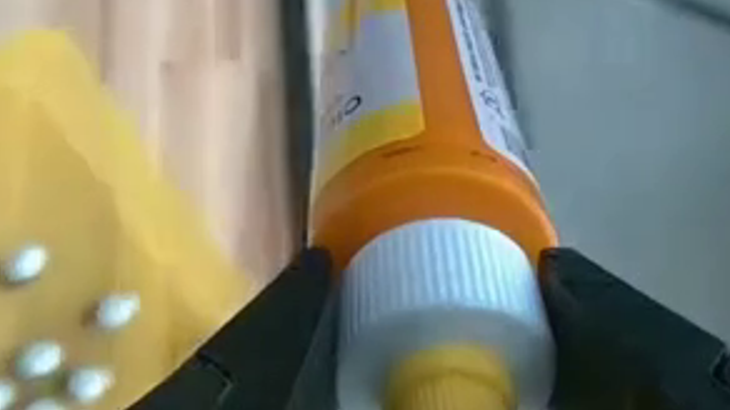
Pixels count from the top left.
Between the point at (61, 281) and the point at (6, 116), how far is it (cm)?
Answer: 10.8 cm.
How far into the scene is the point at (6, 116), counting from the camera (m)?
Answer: 0.504 m.
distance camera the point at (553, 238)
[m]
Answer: 0.107 m.
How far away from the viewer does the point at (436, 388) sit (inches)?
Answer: 3.5 in.
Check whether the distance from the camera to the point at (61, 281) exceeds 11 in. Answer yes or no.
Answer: Yes.
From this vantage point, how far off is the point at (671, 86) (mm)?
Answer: 2505 mm.
